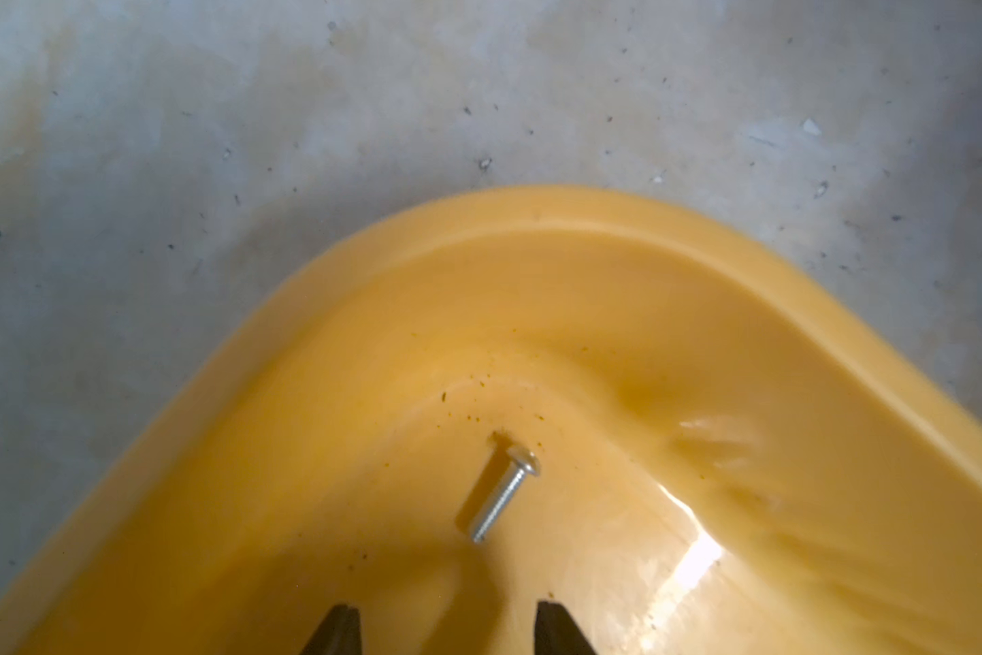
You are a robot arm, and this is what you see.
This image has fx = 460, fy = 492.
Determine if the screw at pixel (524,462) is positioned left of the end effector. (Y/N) N
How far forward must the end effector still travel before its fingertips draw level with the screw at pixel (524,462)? Ignoring sideways offset, the screw at pixel (524,462) is ahead of the fingertips along the gripper's pointing direction by 21 mm.
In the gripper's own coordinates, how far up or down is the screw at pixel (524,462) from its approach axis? The gripper's vertical error to the screw at pixel (524,462), expressed in its own frame, is 22 mm up.
